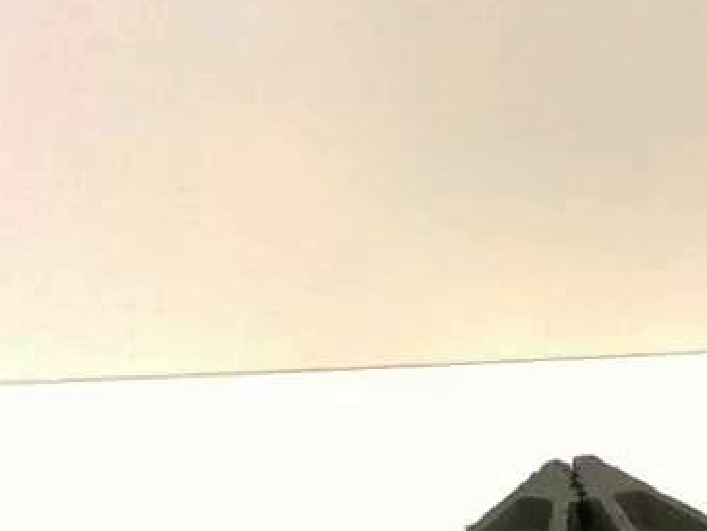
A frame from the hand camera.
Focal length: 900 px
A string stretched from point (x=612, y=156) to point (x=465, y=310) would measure 7.2 inches.
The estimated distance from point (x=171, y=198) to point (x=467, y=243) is 9.1 inches.
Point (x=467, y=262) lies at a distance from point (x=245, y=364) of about 8.3 inches.
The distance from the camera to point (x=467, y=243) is 29.1 inches.
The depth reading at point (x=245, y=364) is 31.5 inches.
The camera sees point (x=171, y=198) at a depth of 27.8 inches.
